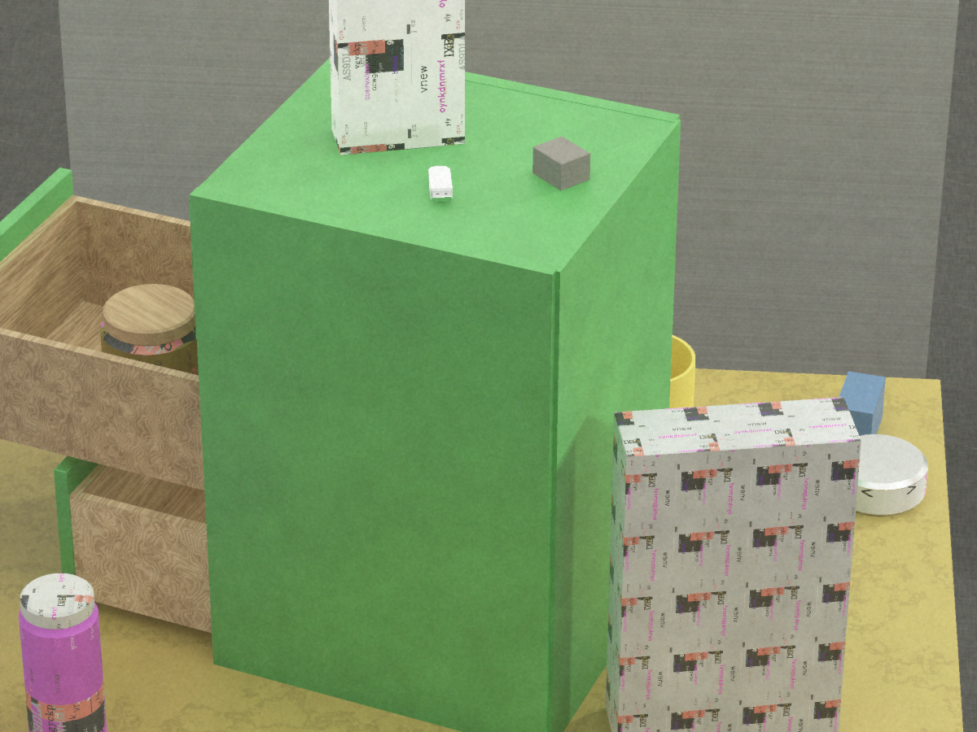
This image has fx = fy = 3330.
Query: Depth of the block at <561, 163> from the viewer? Round it.
Result: 8 ft
Query: From the camera, how far is the jar at <62, 655>? Round it.
Result: 8 ft
Query: How far off is pixel <264, 622> from whoever took this picture? Round it.
Result: 9 ft
Query: Which of the plug at <440, 184> and the can at <890, 476> is the camera farther from?
Result: the can
Query: Looking at this photo, what's the depth of pixel <419, 615>? Round it.
Result: 9 ft
Query: What's the camera's distance to pixel <516, 612>? Round it.
Result: 8 ft
Query: I'd like the distance from the camera to pixel <129, 214>. Round it.
Result: 9 ft
Query: Tell me the distance from the viewpoint to pixel <425, 440>. Round it.
Result: 8 ft
